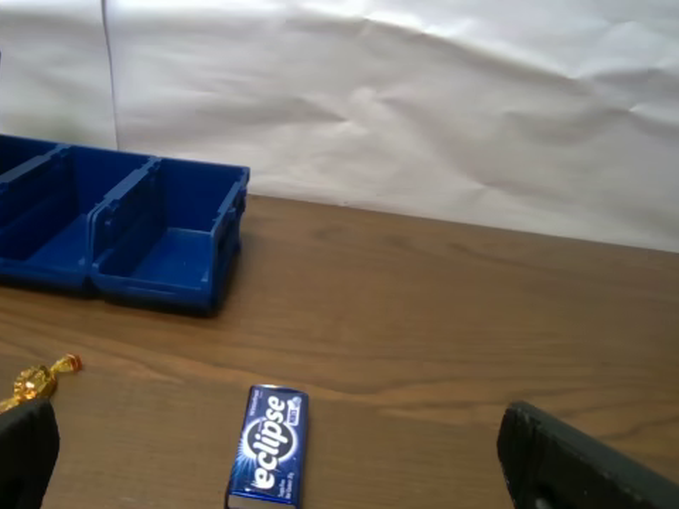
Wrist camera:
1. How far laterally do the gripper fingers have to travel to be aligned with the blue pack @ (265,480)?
Left: 1.1 cm
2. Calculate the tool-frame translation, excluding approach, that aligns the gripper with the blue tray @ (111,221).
Left: 14.7 cm and down: 7.9 cm
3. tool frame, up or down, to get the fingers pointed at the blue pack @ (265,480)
Down
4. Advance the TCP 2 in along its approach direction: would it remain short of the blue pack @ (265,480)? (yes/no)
Yes
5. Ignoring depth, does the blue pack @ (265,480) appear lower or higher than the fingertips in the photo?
Lower
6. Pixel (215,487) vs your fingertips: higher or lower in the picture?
Lower
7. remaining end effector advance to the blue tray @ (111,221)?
27.4 cm
